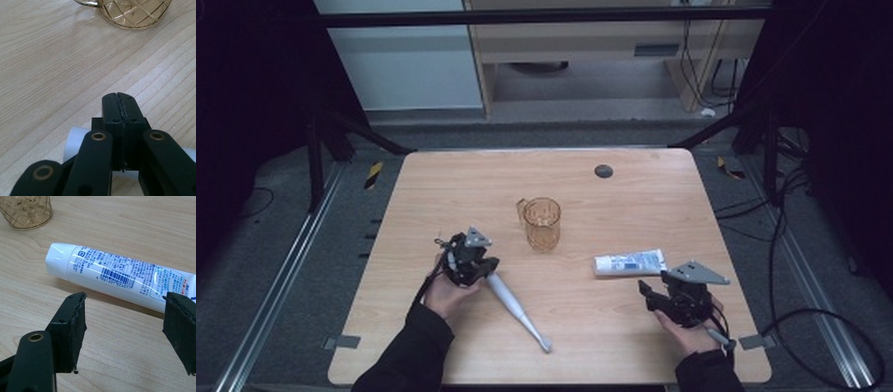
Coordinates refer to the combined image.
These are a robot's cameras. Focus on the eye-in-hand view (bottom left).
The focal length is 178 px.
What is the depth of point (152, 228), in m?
0.252
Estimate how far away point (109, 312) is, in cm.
17.6
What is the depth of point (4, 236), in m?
0.255
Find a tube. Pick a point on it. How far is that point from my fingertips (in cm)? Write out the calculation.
Where the fingertips would meet: at (124, 304), depth ~ 11.2 cm
Tube: at (121, 274), depth ~ 16.5 cm
Ahead = object depth - fingertip depth = 16.5 - 11.2 = 5.3 cm
Right of the fingertips ~ 0.2 cm
Down from the fingertips ~ -2.5 cm
Total distance = sqrt(ahead**2 + right**2 + down**2) = sqrt(5.3**2 + 0.2**2 + (-2.5)**2) = 5.9 cm
